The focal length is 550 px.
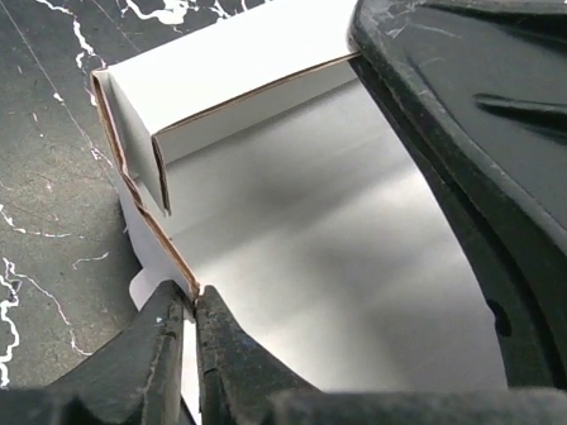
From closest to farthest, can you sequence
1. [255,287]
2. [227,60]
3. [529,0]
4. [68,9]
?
[227,60] → [529,0] → [255,287] → [68,9]

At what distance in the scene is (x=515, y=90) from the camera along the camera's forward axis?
0.411ft

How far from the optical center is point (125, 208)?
186 millimetres

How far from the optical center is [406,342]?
0.648 ft

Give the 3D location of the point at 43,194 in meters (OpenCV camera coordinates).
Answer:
(-0.086, -0.007, 0.188)

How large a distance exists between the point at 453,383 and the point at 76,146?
0.160 m

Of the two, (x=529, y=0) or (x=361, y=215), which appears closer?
(x=529, y=0)

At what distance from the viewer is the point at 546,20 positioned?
5.04 inches

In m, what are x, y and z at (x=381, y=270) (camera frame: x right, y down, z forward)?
(0.035, 0.021, 0.205)

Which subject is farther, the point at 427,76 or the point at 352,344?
the point at 352,344

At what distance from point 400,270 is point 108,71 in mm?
130

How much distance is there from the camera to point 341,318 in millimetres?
195

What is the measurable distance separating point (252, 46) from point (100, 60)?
0.375 ft

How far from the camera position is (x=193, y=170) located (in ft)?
0.670

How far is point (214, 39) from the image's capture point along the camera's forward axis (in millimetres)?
127

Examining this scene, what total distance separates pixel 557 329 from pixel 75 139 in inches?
6.48

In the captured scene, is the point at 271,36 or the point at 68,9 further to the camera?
the point at 68,9

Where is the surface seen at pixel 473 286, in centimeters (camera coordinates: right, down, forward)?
(6.8, 2.7, 21.1)

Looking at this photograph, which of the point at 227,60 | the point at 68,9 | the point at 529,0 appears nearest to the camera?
the point at 227,60

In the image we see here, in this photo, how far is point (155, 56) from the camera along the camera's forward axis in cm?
12.3

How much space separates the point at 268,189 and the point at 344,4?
8.4 centimetres

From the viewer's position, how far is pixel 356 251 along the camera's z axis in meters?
0.205

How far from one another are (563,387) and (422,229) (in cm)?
9.9
